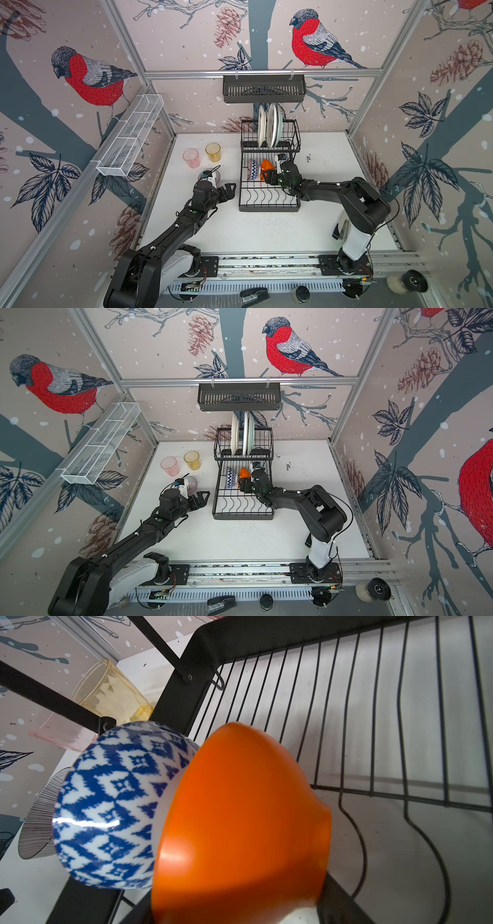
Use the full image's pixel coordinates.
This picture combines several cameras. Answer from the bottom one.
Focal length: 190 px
**Question:** What's farther from the viewpoint: the orange bowl at column 239, row 824 or the blue bowl at column 111, row 809? Tell me briefly.
**Answer:** The blue bowl, by depth.

**Question:** Compute the depth of the spot at column 54, row 628 in camera coordinates. Answer in m. Tell me briefly.
**Answer:** The spot at column 54, row 628 sits about 0.482 metres away.

**Question:** Range to the spot at column 426, row 706 in m? Tell me briefly.
**Answer:** Approximately 0.134 metres.

**Question:** Ranking the spot at column 250, row 680 and the spot at column 111, row 863 by distance from the camera, which comes out farther? Tell me briefly.
**Answer:** The spot at column 250, row 680, by depth.

**Question:** Give me the depth of the spot at column 334, row 871. Answer in m. Tell me briefly.
**Answer:** The depth is 0.122 metres.

**Question:** What's the additional depth of the spot at column 76, row 634 compared with the spot at column 343, row 689 in m? Tell me briefly.
**Answer:** The spot at column 76, row 634 is farther by 0.345 metres.

**Question:** How far apart, point to point, are the orange bowl at column 239, row 824 and the blue bowl at column 111, row 809 in m? Tell me briefly.
**Answer:** Close to 0.073 metres.

